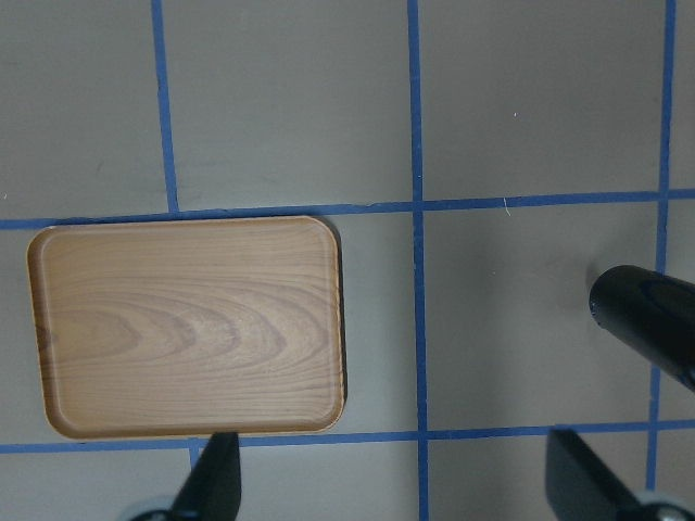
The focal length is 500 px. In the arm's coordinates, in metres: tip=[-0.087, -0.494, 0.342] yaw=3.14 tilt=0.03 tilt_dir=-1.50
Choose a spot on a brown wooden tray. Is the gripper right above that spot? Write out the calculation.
Brown wooden tray: at (189, 328)
Spot straight below the gripper: (366, 292)
Gap right in the picture ≈ -0.182 m
Gap up in the picture ≈ -0.033 m
Picture right, in the arm's axes = (cos(yaw), sin(yaw)) = (cos(3.14), sin(3.14)) = (-1.000, 0.002)
Picture up, in the arm's axes = (-sin(yaw), cos(yaw)) = (-0.002, -1.000)
Move = gap right × picture right + gap up × picture up = -0.182 × (-1.000, 0.002) + (-0.033) × (-0.002, -1.000) = (0.182, 0.033) m
Goal = tip + move = (-0.087, -0.494) + (0.182, 0.033) = (0.095, -0.461) m
Distance to move = √(0.182² + 0.033²) = 0.185 m
Lined up (within 0.02 m)? 0.185 ≥ 0.02, so no
